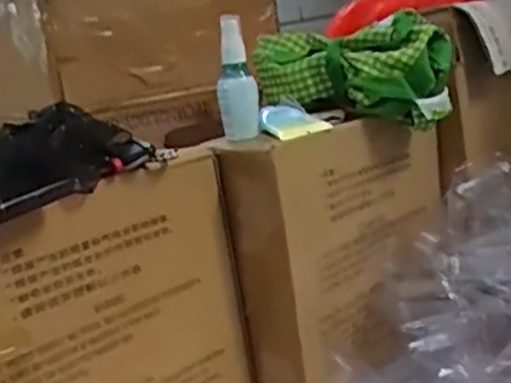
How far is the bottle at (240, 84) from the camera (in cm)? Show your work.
Opposite edges: (233, 14), (240, 140)
Actual size ~ 12.2 cm
Size in the image = sqrt((240 - 233)**2 + (140 - 14)**2) = 126 px
Focal length ~ 700 px
Depth = focal length * actual size / size in the image = 700 * 12.2 / 126 = 67.8 cm
